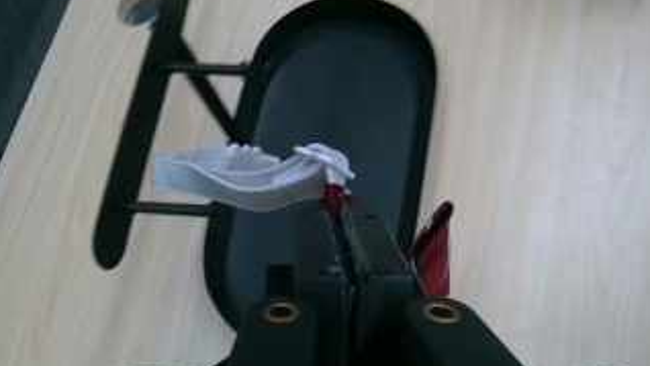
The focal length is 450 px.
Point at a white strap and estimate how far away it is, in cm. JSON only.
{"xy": [238, 176], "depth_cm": 15.6}
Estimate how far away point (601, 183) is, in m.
0.328
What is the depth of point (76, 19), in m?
0.461
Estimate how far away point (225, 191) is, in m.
0.156
